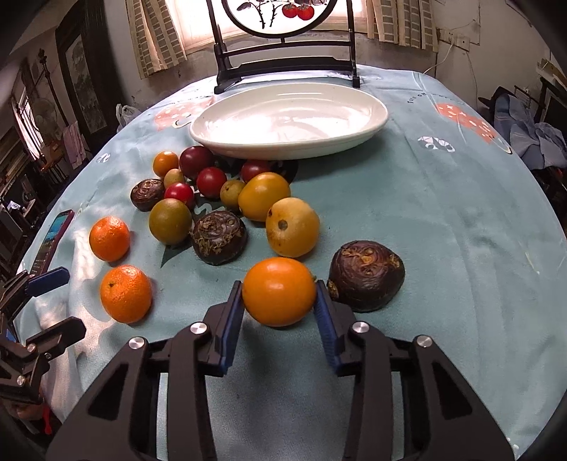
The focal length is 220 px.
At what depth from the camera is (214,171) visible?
194mm

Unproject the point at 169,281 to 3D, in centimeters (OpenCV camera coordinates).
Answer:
(-8.7, 3.8, 15.1)

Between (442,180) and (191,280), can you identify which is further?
(442,180)

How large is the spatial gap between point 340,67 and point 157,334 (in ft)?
1.995

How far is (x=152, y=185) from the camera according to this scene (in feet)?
0.690

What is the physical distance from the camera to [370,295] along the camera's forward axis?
10.7 centimetres

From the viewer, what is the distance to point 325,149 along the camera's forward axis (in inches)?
7.00

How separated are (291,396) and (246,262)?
0.313 ft

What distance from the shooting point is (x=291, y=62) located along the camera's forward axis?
17.03 inches

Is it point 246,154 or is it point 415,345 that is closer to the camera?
point 415,345

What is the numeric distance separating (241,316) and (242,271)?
1.91 inches

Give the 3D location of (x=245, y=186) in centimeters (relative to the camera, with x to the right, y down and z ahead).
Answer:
(-3.0, -3.8, 18.0)

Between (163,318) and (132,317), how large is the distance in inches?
0.96

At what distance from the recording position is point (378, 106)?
0.234 m

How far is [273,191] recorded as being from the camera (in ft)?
0.511

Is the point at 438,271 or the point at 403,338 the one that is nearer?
the point at 403,338

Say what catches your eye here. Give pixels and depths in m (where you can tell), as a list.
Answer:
- white plate (376, 117)
- small round fruit (279, 291): 0.103 m
- dark water chestnut (367, 275)
- blue tablecloth (443, 220): 0.148 m

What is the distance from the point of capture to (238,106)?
31.5cm
